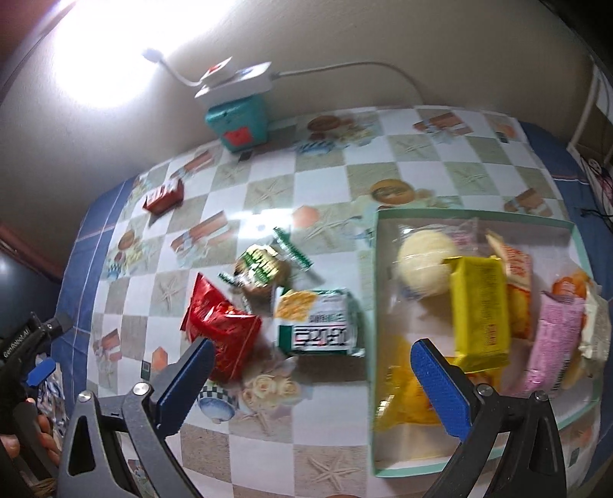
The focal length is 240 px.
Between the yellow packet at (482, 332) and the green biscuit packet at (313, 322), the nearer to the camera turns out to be the yellow packet.
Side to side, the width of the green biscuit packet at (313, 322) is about 6.7 centimeters.
